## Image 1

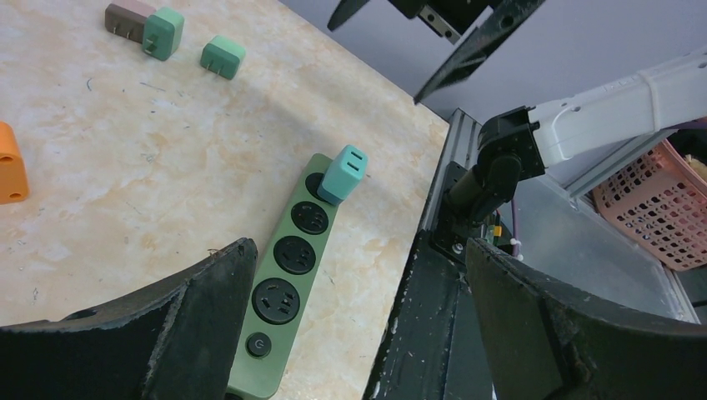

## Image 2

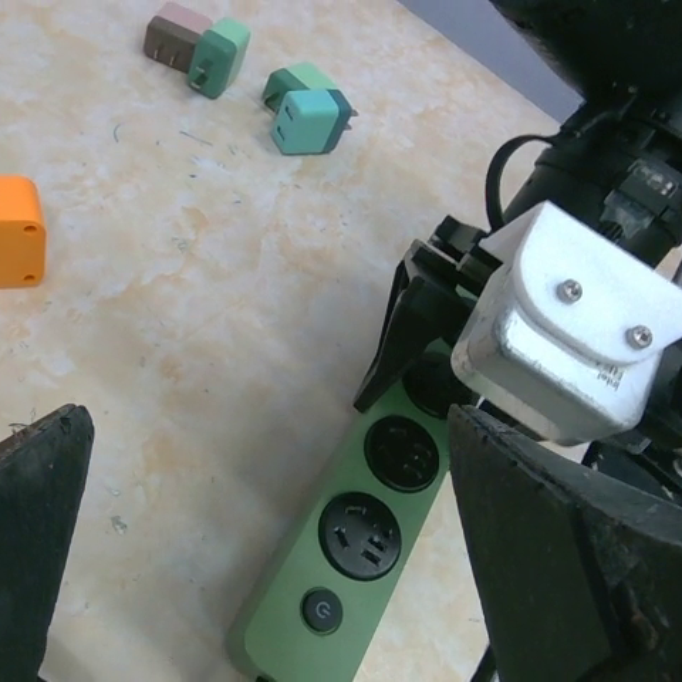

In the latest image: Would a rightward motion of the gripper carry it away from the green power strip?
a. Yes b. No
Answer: b.
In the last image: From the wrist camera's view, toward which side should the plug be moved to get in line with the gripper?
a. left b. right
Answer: b.
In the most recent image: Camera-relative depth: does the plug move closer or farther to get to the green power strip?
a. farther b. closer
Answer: b.
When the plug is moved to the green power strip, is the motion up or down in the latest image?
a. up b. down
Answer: b.
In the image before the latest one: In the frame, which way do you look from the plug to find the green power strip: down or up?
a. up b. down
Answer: b.
